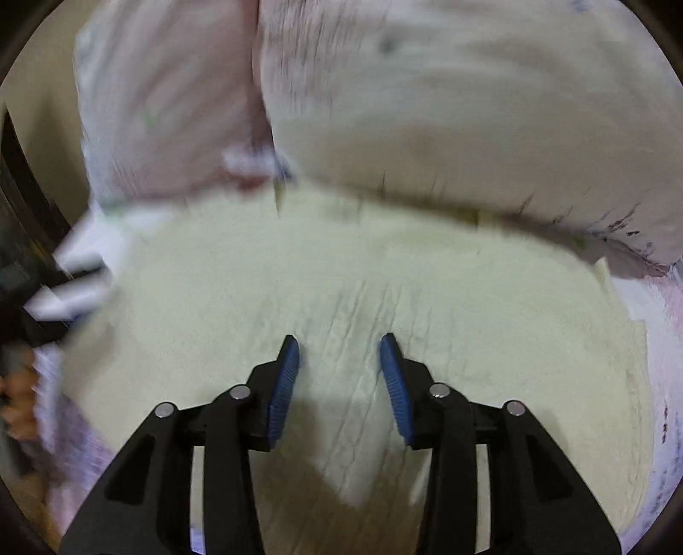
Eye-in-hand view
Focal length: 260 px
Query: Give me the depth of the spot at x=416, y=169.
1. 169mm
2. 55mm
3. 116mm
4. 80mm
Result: 1.
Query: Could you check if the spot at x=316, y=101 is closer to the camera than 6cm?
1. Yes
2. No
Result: 2.
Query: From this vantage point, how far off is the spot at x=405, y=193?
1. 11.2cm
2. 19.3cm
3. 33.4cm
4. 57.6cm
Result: 2.
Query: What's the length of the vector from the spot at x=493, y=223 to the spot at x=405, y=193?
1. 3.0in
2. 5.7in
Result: 1.
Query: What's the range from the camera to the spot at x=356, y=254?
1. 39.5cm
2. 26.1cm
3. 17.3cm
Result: 3.
